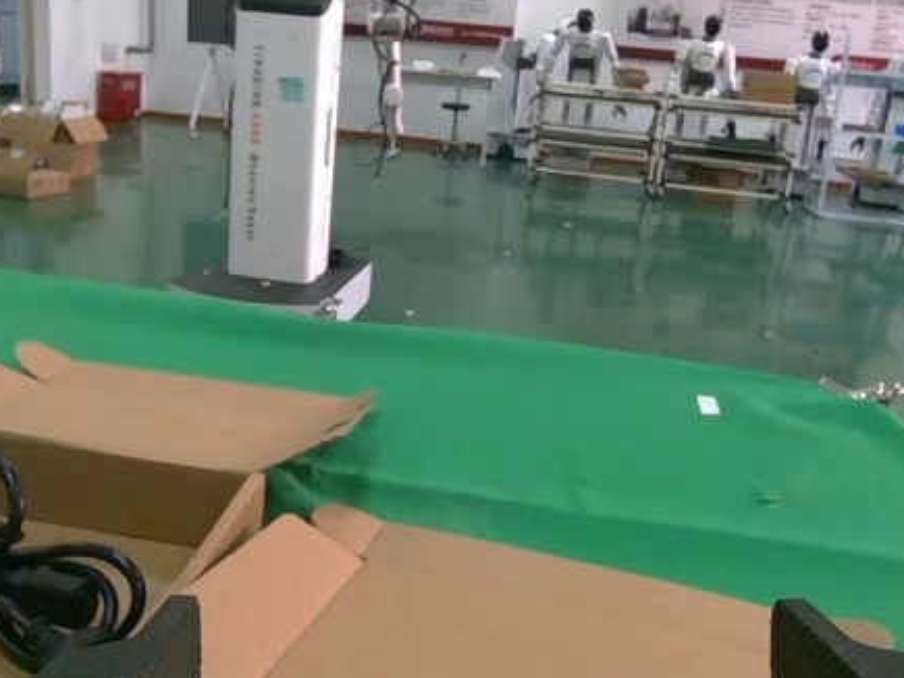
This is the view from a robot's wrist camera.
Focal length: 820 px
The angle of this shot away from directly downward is 69°.
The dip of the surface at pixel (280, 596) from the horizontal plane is 40°.
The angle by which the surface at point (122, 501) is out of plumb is 8°.
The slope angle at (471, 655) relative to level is 7°.
